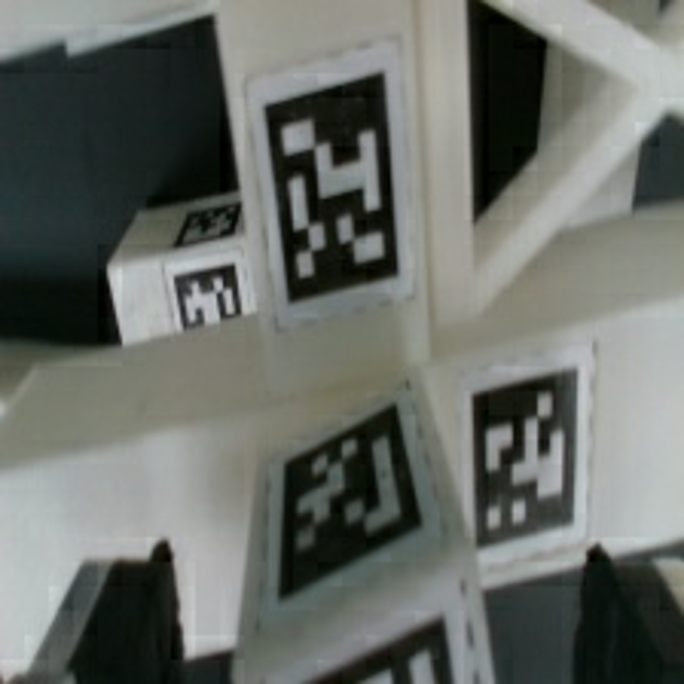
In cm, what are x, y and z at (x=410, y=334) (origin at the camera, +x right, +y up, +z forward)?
(1.2, 0.0, 9.3)

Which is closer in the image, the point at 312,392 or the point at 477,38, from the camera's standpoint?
the point at 312,392

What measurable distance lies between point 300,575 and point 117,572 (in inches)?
1.11

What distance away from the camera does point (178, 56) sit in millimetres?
171

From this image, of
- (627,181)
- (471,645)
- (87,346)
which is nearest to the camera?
(471,645)

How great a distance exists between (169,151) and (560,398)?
0.145 meters

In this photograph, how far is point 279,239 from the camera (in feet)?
0.286

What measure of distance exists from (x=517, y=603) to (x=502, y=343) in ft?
0.492

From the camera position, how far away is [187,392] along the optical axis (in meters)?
0.103

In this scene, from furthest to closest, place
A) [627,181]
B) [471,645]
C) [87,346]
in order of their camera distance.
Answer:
[87,346]
[627,181]
[471,645]

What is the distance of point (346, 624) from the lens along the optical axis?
61mm

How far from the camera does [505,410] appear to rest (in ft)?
0.317

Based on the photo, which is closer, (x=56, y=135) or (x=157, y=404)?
(x=157, y=404)

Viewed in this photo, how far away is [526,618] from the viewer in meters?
0.222

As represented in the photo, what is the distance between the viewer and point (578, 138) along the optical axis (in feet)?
0.322

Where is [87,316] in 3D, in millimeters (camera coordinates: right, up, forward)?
(-103, 5, 192)

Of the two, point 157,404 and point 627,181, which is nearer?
point 157,404

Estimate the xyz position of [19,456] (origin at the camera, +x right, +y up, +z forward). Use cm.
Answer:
(-6.7, -1.4, 9.9)

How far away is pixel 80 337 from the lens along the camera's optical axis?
0.637 ft

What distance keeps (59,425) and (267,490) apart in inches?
2.08

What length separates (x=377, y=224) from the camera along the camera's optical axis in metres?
0.088

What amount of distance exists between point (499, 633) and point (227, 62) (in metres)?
0.199

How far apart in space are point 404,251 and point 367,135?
0.014m
